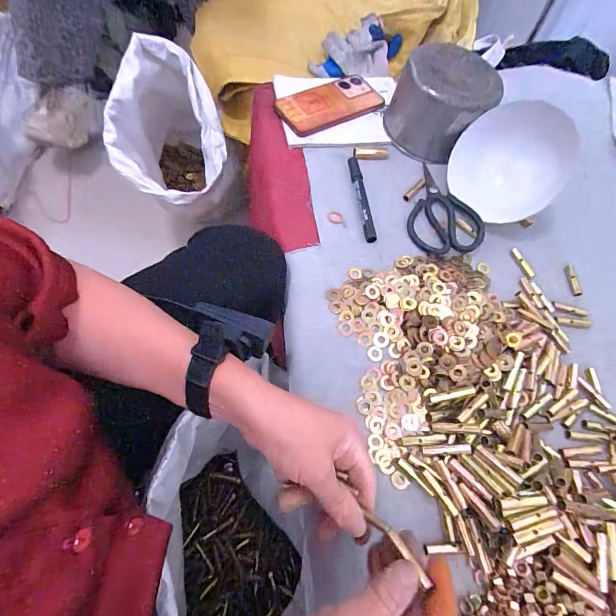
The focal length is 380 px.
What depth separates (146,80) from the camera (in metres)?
0.736

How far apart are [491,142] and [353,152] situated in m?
0.177

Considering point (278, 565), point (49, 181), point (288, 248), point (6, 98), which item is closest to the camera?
point (288, 248)

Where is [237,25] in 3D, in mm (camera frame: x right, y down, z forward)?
(-162, -651, 872)

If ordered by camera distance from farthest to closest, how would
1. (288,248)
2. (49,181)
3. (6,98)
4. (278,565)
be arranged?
(49,181)
(6,98)
(278,565)
(288,248)

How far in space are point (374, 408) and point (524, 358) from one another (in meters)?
0.170

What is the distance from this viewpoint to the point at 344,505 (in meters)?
0.292

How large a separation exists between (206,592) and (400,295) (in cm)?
51.8

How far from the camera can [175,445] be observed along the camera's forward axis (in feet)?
1.220

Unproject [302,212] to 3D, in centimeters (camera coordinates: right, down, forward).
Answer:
(-0.7, -12.0, 47.4)

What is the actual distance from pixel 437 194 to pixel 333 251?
0.581 feet

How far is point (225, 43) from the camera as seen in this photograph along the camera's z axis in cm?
94.4

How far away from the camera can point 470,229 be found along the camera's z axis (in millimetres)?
489

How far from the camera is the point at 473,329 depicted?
40.0cm

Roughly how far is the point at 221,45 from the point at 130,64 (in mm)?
400

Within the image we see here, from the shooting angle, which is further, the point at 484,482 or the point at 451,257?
the point at 451,257

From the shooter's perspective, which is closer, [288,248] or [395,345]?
[395,345]

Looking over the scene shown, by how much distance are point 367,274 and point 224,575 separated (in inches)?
19.56

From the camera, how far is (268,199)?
0.488 metres

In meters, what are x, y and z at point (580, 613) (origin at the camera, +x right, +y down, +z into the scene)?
(0.215, 0.242, 0.300)

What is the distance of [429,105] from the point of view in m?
0.485

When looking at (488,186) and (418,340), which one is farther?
(488,186)

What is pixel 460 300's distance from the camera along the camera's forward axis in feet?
1.349
